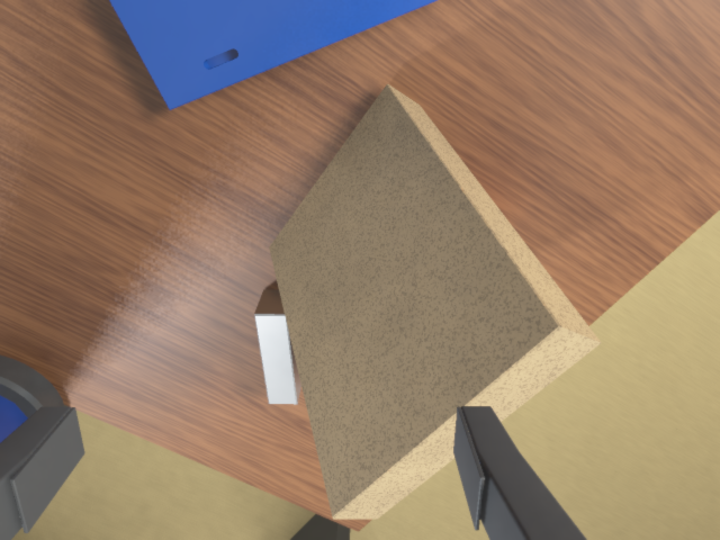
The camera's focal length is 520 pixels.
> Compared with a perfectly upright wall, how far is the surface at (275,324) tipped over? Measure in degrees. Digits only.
90
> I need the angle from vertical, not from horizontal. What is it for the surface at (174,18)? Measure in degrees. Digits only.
90
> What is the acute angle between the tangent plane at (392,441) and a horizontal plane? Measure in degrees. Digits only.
67
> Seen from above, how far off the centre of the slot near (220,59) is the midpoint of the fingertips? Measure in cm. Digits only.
8
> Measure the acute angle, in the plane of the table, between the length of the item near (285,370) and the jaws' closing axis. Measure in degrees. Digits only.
88
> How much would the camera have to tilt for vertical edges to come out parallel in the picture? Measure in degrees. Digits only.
59
